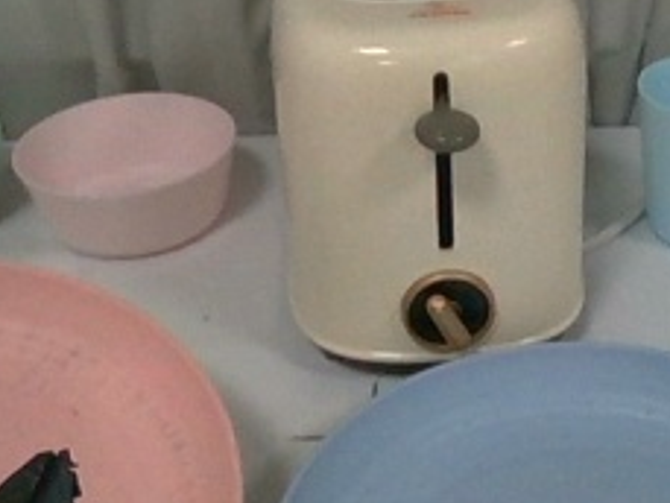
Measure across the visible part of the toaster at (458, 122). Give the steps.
Physical size: about 12.6 cm
Edge pixels: (280, 134), (587, 114)
Size in pixels = sqrt((587 - 280)^2 + (134 - 114)^2) = 308 px
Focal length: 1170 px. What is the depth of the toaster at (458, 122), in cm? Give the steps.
Depth = focal length * physical size / size in pixels = 1170 * 12.6 / 308 = 47.9 cm
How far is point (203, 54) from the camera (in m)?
0.663
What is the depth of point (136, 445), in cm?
45.5
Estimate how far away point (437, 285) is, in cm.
48.5
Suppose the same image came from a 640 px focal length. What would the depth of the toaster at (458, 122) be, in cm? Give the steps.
Depth = focal length * physical size / size in pixels = 640 * 12.6 / 308 = 26.2 cm
